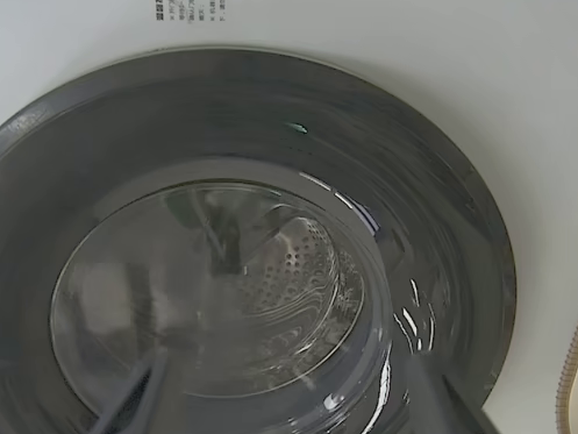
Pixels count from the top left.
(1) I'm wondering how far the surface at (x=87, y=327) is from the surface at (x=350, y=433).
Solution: ~267 mm
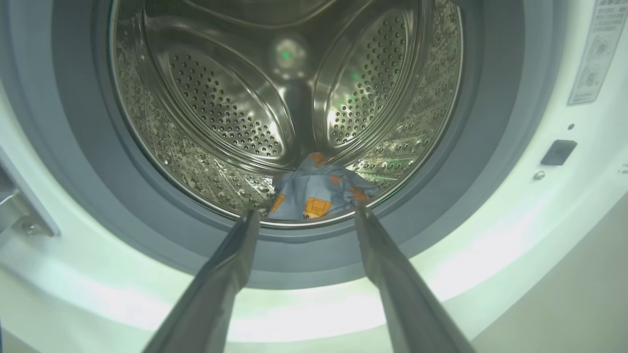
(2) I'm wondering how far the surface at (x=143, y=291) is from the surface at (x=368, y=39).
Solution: ~465 mm
